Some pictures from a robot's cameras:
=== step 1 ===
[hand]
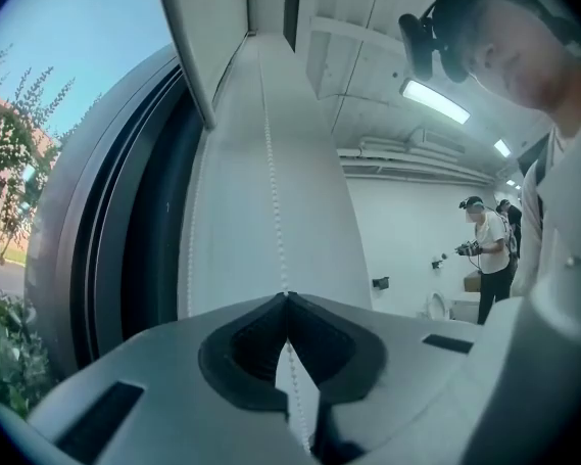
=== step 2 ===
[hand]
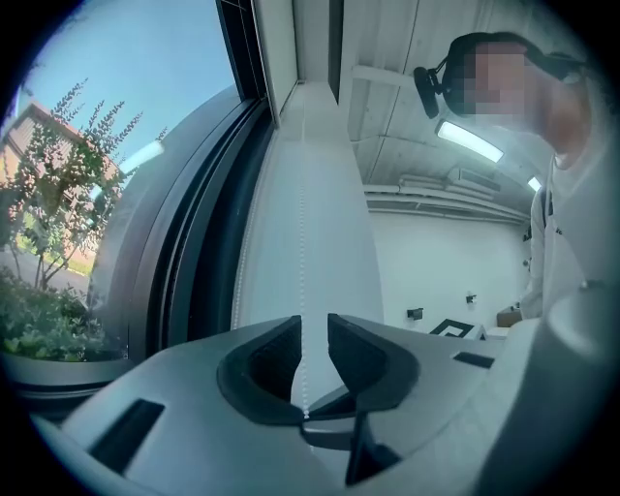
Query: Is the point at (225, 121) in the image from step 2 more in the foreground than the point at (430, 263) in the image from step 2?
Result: Yep.
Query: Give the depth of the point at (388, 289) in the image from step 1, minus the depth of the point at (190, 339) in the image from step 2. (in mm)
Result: 1492mm.
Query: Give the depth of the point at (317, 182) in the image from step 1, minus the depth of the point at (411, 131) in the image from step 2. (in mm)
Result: -959mm.
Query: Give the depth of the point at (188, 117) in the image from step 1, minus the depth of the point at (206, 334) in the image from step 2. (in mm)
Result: 25mm.
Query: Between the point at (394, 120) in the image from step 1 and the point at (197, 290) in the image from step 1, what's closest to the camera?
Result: The point at (197, 290) in the image from step 1.
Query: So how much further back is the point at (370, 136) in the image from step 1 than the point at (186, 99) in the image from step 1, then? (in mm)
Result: 1496mm.
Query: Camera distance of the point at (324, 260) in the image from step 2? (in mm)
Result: 224mm.
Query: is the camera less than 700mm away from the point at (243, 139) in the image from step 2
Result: Yep.
